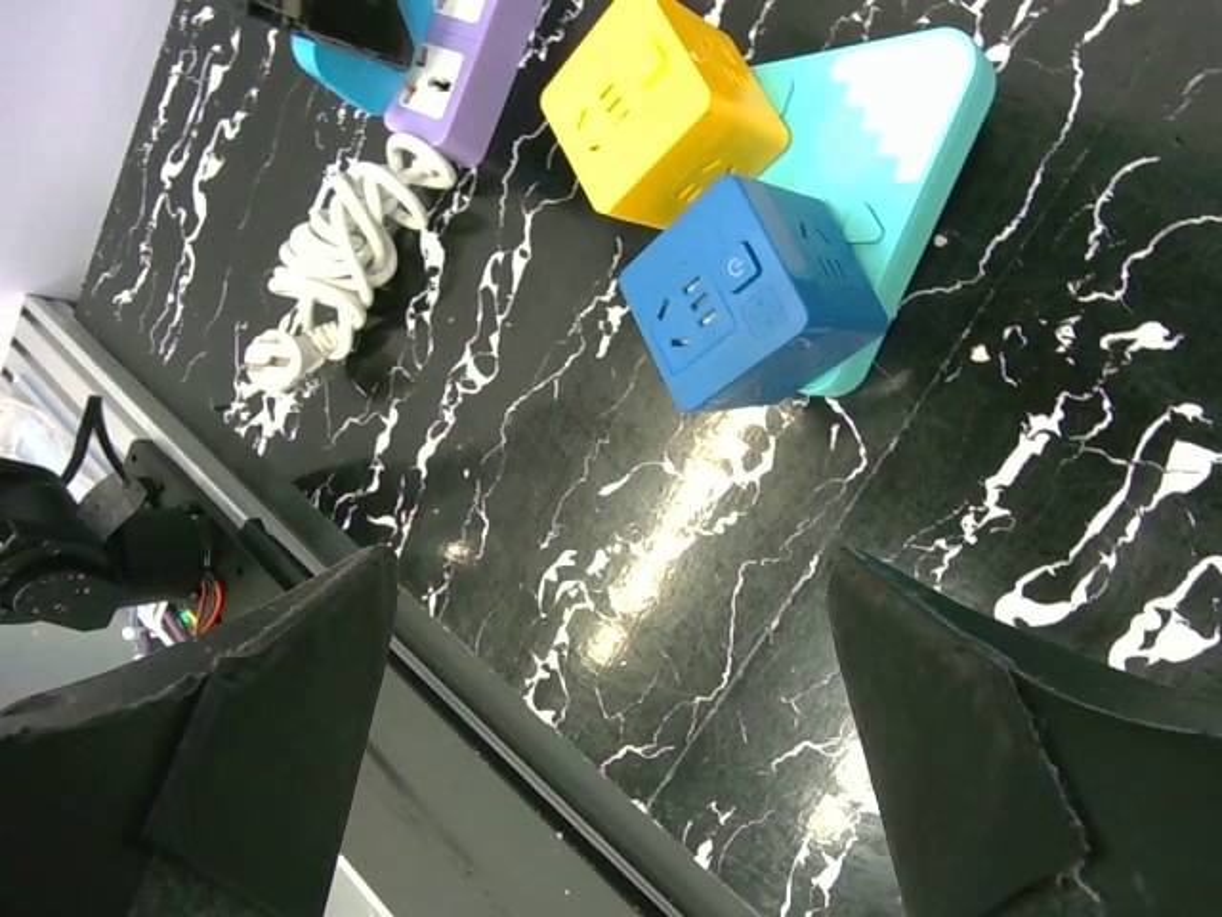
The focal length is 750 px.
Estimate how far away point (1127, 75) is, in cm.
27.1
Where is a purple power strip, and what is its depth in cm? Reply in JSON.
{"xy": [461, 77], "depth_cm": 37.1}
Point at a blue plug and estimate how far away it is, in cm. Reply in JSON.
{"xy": [749, 297], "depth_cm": 23.4}
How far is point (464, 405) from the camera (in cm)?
41.1
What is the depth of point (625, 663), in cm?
36.4
